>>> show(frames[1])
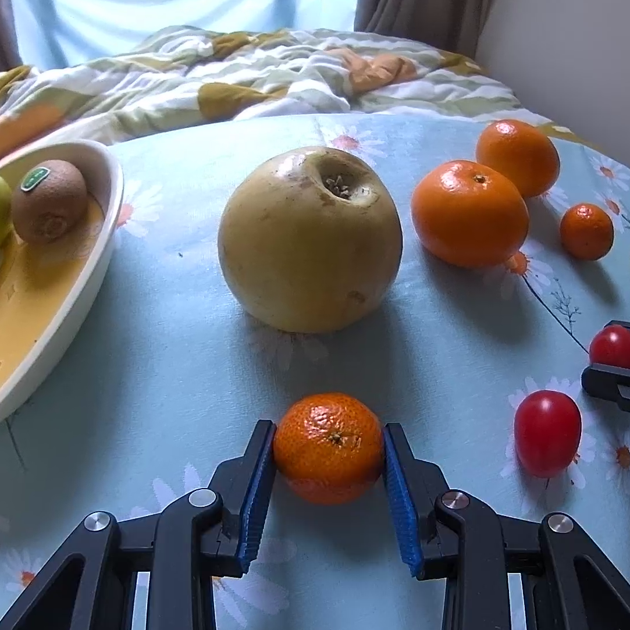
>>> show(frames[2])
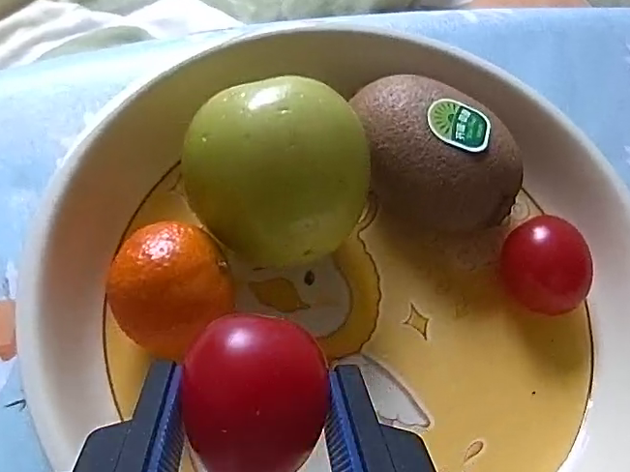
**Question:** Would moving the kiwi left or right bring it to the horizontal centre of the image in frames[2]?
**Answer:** left

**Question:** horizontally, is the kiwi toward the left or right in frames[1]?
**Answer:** left

